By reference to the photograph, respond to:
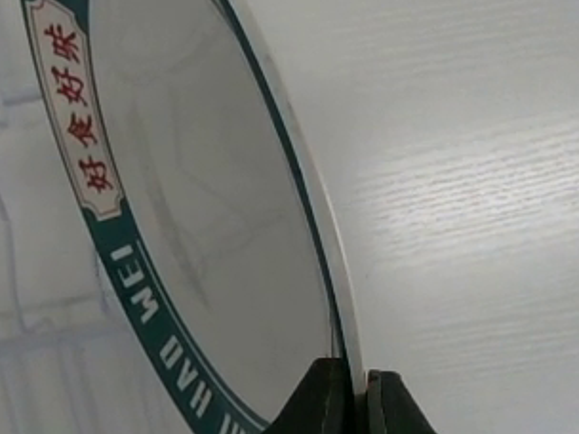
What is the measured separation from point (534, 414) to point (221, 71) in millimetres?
256

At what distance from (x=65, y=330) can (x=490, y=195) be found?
21.3 cm

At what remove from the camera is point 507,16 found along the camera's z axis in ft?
1.152

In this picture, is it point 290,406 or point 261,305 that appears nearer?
point 290,406

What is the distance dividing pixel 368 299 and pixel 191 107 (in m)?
0.187

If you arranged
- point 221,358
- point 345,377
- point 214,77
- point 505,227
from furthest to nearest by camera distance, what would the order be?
point 505,227 → point 221,358 → point 214,77 → point 345,377

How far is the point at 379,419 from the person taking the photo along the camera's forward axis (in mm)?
112

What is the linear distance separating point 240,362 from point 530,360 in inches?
7.51

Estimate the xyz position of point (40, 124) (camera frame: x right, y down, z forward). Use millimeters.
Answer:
(-115, -42, 364)

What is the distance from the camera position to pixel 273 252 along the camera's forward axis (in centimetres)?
19.4

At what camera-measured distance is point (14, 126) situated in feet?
1.198

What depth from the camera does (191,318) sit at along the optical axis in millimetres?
231

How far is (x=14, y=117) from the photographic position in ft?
1.197

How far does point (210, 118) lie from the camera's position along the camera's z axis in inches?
7.53

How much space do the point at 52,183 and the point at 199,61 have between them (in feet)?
0.661

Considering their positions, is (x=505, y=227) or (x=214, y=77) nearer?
(x=214, y=77)

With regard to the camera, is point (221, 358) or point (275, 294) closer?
point (275, 294)

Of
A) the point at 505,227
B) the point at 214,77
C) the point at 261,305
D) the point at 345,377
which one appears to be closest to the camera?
the point at 345,377

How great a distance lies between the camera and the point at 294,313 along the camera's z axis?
0.639 ft

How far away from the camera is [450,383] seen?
356 millimetres

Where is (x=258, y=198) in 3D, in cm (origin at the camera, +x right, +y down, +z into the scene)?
(-0.8, -0.4, 19.1)

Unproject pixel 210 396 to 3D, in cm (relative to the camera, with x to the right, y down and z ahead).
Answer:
(-2.4, 5.5, 23.0)

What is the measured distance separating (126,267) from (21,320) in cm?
14.9
